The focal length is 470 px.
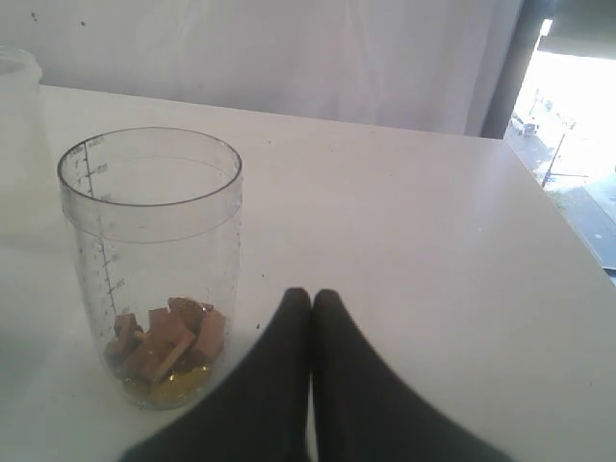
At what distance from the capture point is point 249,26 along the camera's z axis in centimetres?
71.9

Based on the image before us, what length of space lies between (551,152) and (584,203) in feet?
0.841

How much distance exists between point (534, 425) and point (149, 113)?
618 mm

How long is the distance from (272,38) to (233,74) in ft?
0.284

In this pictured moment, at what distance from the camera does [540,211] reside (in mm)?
536

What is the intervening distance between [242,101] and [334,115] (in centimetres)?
15.3

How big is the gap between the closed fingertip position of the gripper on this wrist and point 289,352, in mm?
35

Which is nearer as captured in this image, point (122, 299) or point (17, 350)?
point (122, 299)

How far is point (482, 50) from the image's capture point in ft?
2.351

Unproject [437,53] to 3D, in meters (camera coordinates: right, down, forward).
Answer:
(0.198, -0.236, 0.721)

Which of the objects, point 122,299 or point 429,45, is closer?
point 122,299

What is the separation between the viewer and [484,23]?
2.284ft

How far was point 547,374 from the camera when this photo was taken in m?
0.330

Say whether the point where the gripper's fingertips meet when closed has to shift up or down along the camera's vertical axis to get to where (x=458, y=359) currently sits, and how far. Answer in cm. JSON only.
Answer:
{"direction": "down", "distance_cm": 7.1}

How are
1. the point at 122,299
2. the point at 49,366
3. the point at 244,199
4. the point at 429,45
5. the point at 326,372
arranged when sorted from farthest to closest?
the point at 429,45 > the point at 244,199 > the point at 49,366 > the point at 122,299 > the point at 326,372

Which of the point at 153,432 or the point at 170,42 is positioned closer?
the point at 153,432

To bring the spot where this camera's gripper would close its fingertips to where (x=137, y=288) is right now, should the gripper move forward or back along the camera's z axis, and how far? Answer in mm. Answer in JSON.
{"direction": "forward", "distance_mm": 95}

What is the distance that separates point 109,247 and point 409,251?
30.4cm

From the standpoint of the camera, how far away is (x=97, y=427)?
0.881 feet

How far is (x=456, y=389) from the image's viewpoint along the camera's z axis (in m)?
0.312

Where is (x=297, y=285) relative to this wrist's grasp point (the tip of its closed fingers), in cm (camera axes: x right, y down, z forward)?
(-0.9, 2.8, 26.9)

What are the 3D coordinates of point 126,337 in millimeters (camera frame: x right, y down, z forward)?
(-89, 63, 236)

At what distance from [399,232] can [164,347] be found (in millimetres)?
287

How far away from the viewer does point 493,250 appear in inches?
18.05

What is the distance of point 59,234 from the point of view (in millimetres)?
425

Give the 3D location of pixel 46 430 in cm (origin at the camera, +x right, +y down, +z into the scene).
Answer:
(-14.4, 12.2, 26.5)

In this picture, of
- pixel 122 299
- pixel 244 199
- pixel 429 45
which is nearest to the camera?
pixel 122 299
